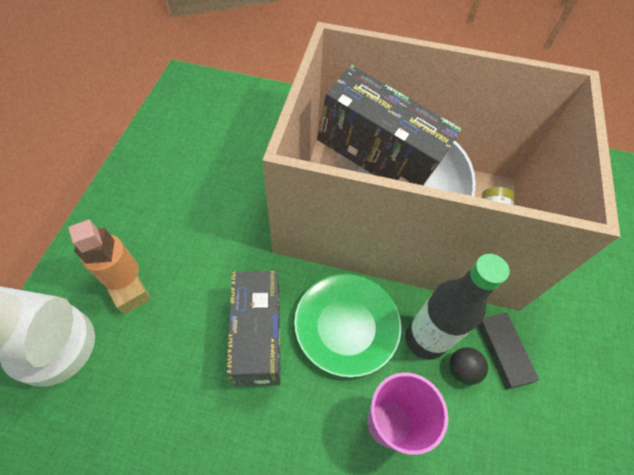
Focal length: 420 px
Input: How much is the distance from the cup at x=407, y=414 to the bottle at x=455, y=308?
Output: 0.182 meters
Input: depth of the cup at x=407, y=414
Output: 0.538 meters
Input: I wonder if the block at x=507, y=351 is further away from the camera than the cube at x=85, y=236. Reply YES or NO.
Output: YES
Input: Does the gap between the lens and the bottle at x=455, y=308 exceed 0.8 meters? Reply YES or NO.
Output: NO
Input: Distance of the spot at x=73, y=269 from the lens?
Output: 0.625 meters
